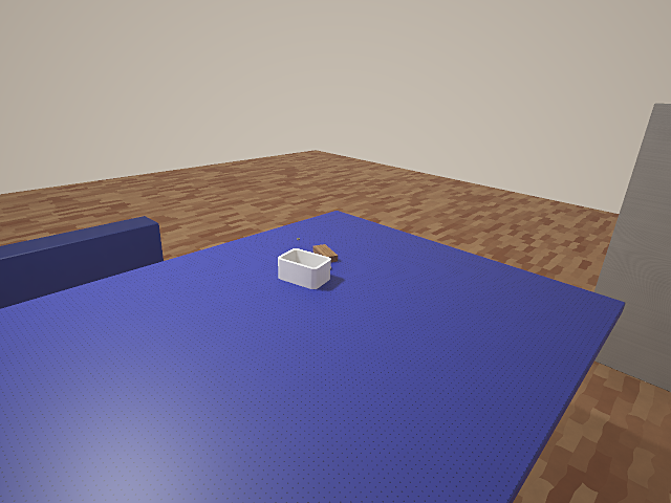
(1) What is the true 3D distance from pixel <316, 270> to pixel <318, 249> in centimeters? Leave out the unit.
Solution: 20
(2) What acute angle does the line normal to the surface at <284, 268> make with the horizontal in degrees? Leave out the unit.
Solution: 0
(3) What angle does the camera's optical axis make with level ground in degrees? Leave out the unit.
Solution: 23
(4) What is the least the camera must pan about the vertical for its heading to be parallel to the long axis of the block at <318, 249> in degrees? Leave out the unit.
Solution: 27
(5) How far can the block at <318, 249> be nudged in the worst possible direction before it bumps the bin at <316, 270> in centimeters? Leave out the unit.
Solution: 6
